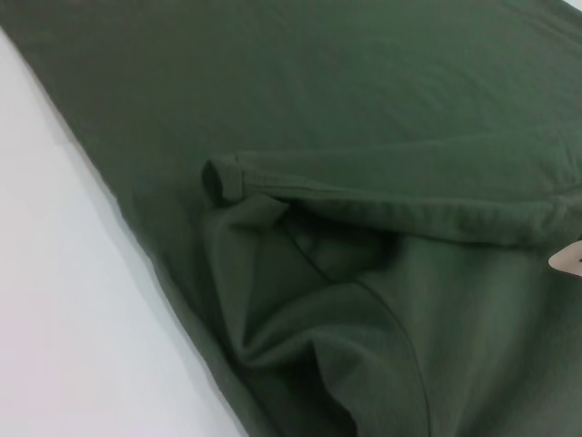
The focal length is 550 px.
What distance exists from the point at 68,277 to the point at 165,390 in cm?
6.8

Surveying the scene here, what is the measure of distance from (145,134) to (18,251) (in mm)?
94

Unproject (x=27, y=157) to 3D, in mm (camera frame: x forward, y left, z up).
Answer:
(278, 128, 31)

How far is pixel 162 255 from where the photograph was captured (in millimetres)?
254

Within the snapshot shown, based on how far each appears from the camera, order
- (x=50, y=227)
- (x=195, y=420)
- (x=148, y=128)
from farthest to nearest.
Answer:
(x=148, y=128) → (x=50, y=227) → (x=195, y=420)

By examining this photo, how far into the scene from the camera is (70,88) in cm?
31.5

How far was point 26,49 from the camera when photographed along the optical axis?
0.328 metres

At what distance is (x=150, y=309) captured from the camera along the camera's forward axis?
235 millimetres

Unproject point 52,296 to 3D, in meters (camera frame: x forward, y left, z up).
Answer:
(0.232, 0.096, -0.031)

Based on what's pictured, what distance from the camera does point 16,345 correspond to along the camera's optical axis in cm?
21.4

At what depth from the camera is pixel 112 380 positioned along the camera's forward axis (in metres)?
0.211

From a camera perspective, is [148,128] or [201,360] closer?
[201,360]

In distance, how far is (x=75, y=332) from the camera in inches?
8.75

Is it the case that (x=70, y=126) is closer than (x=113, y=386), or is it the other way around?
(x=113, y=386)

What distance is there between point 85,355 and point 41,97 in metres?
0.161

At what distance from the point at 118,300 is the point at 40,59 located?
6.74 inches

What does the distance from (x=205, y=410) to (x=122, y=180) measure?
126 mm

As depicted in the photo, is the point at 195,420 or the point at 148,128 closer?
the point at 195,420

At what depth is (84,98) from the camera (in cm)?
31.2

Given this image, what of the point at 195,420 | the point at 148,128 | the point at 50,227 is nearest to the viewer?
the point at 195,420

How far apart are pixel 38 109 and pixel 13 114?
0.013m

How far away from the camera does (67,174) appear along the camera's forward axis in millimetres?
276

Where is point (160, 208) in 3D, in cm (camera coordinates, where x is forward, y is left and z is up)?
(27.2, 6.1, 0.6)
